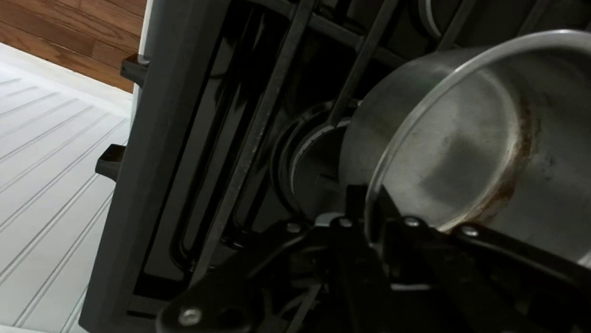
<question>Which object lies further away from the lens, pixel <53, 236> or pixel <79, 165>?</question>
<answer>Pixel <79, 165>.</answer>
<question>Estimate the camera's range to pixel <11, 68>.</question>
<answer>93.2 cm, roughly.</answer>
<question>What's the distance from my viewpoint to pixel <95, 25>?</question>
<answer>It's about 105.6 cm away.</answer>
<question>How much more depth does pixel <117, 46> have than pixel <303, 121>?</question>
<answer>Pixel <117, 46> is farther by 78.2 cm.</answer>
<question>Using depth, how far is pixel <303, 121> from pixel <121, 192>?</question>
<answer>It's about 15.1 cm.</answer>
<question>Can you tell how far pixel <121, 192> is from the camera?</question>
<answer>Maybe 25.5 cm.</answer>
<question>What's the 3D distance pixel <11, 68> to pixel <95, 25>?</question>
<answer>I get 25.3 cm.</answer>
